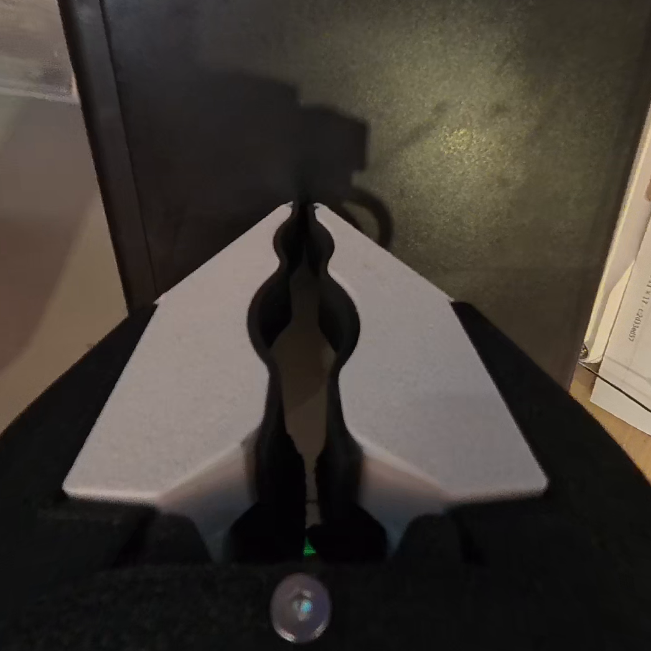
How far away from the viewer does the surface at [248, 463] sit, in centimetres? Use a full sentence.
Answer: The depth of the surface at [248, 463] is 7 cm.
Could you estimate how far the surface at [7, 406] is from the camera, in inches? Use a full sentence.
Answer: From the lens, the surface at [7, 406] is about 19 in away.
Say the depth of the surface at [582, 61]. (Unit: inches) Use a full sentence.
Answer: Looking through the camera, the surface at [582, 61] is about 5 in away.
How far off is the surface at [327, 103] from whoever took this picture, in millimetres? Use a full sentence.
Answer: Seen from the camera, the surface at [327, 103] lies at a depth of 132 mm.
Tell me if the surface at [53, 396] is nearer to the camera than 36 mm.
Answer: No.
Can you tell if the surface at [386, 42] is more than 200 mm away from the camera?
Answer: No.
